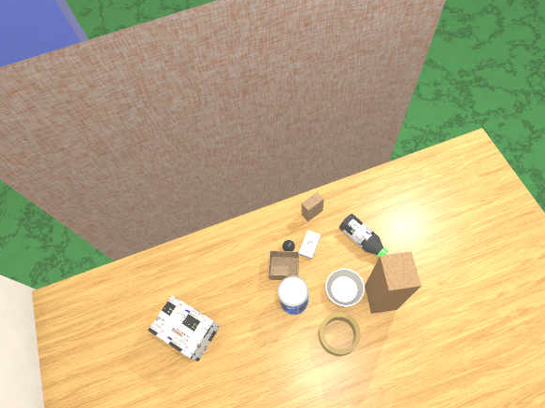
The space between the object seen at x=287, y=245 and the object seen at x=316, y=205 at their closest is 0.08 m.
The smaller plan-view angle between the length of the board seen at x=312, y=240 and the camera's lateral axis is 68°.
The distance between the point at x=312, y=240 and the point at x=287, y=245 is 0.07 m.
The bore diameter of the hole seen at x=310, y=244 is 0.02 m.
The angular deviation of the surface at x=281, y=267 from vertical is 90°.
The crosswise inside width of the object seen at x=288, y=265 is 0.06 m.
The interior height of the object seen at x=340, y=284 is 0.02 m.
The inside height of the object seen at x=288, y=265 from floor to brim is 0.05 m.
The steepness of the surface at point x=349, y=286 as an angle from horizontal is 0°.
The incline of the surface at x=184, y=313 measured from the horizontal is 0°.
